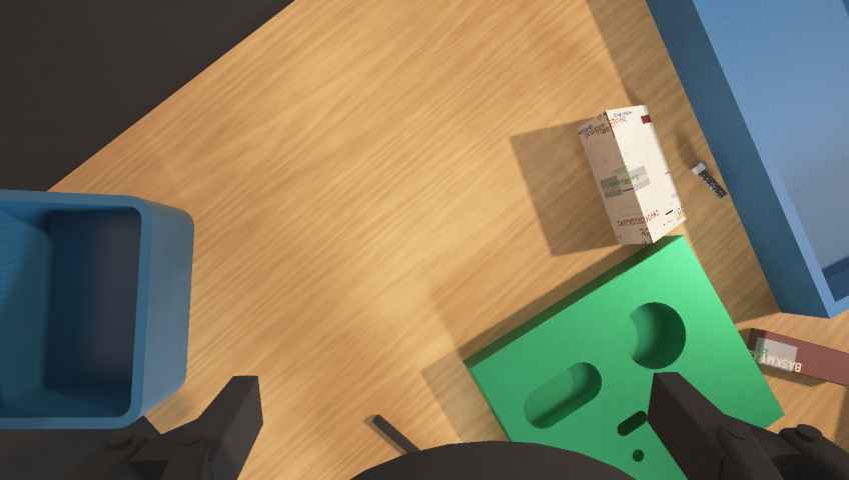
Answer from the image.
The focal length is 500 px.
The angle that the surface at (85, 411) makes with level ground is 90°.
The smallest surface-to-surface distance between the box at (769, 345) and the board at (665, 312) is 0.006 m.
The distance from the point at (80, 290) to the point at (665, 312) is 0.304 m.
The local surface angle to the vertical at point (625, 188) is 0°.
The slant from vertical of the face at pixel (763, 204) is 0°.
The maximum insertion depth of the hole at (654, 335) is 0.016 m.
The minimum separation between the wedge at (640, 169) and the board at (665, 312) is 0.004 m.
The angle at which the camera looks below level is 83°.
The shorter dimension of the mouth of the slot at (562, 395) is 0.021 m.
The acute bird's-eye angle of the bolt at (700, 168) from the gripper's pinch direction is 47°.
